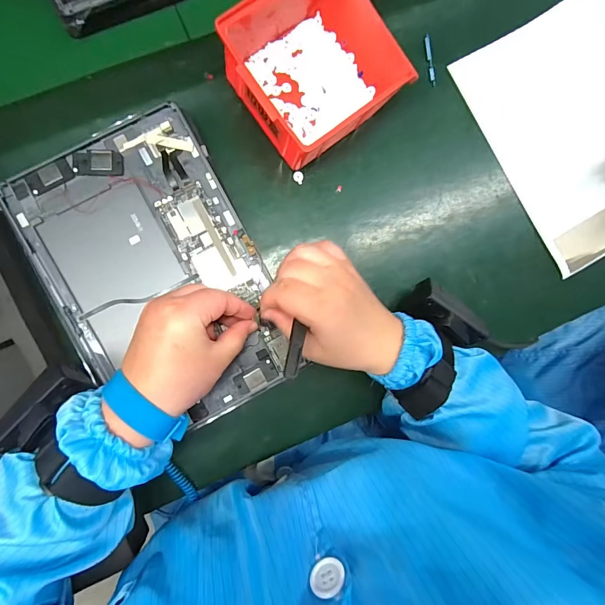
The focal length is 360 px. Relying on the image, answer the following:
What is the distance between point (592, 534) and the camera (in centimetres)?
21.2

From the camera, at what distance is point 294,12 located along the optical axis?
332 mm

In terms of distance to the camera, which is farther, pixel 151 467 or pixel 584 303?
pixel 584 303

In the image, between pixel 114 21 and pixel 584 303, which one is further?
pixel 584 303

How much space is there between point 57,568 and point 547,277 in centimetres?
47.8

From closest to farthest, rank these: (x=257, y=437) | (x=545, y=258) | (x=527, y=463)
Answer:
1. (x=527, y=463)
2. (x=257, y=437)
3. (x=545, y=258)

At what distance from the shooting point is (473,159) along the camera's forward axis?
37.0cm

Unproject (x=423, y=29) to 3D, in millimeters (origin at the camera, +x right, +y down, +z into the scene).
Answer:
(117, -267, 360)

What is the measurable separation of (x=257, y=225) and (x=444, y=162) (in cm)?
19.6

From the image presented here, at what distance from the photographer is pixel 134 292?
304mm

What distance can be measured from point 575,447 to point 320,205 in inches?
11.64

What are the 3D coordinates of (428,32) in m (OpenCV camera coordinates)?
(0.122, -0.263, 0.360)

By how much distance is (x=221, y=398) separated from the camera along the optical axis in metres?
0.310

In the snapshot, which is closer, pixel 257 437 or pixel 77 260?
pixel 77 260

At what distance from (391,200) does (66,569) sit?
38.6 cm

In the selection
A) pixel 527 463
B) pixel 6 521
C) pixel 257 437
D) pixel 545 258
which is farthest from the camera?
pixel 545 258

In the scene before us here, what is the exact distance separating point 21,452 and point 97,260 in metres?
0.153

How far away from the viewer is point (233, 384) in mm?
311

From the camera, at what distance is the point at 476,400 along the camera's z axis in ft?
0.950

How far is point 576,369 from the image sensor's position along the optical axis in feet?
1.763

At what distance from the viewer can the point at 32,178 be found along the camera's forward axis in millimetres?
288

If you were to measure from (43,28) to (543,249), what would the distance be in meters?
0.551

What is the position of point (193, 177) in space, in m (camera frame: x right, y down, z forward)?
(-0.095, -0.108, 0.305)
